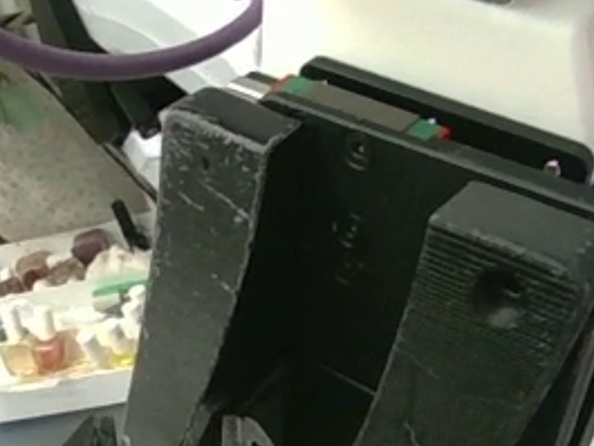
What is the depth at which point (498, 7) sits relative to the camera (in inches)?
5.72

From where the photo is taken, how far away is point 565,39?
14.1cm

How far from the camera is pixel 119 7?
42.1cm

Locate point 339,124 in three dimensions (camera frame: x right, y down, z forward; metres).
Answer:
(0.006, -0.015, 0.151)

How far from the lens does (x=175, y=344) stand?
161 millimetres

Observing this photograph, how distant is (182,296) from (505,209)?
55 mm

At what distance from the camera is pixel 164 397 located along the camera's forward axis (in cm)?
16.2

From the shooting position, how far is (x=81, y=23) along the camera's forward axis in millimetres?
462

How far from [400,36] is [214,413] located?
6.8 centimetres

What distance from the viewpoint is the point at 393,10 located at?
15.5 cm

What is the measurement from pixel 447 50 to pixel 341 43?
0.019 metres

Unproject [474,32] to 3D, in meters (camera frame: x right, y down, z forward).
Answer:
(0.025, -0.027, 0.149)

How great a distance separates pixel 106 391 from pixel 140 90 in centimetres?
40.6

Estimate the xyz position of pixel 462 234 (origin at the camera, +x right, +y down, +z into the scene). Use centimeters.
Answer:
(2.1, 0.2, 13.2)

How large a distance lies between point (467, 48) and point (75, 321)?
2.624 ft

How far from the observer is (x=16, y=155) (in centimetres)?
99.4

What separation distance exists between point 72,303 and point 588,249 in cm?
87.0

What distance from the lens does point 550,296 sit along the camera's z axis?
0.421ft
